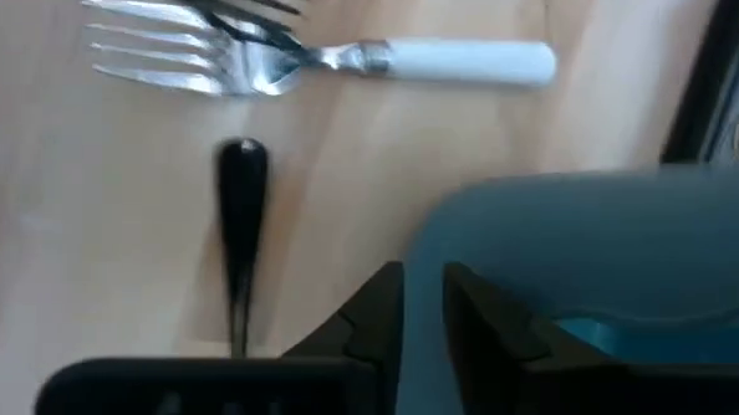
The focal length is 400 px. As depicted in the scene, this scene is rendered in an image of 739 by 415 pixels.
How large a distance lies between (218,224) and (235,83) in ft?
0.15

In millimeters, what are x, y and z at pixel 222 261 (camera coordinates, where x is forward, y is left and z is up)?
(134, 48, -18)

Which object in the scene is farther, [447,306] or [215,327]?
[215,327]

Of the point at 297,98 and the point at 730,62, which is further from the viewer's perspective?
the point at 730,62

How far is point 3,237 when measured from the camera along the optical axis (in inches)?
4.30

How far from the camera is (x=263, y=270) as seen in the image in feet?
0.46

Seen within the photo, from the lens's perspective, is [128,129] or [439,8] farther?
[439,8]

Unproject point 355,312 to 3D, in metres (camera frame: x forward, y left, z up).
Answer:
(0.075, 0.003, -0.019)

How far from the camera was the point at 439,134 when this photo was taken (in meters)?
0.16

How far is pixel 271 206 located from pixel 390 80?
63mm

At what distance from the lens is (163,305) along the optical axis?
0.422 feet

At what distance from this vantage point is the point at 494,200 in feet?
0.52

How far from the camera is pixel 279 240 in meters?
0.14

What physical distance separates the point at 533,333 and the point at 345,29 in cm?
11.5

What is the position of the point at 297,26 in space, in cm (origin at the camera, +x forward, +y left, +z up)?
(13.1, 2.3, 5.8)

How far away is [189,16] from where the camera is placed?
0.12 metres

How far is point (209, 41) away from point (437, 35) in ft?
0.27

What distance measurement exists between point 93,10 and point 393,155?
99mm

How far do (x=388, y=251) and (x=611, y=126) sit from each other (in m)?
0.14

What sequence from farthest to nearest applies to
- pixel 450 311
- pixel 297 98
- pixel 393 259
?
1. pixel 393 259
2. pixel 297 98
3. pixel 450 311

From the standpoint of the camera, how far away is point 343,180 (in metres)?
0.15

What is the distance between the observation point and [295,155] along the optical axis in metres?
0.14

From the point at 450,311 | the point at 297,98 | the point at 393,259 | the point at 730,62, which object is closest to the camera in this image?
the point at 450,311
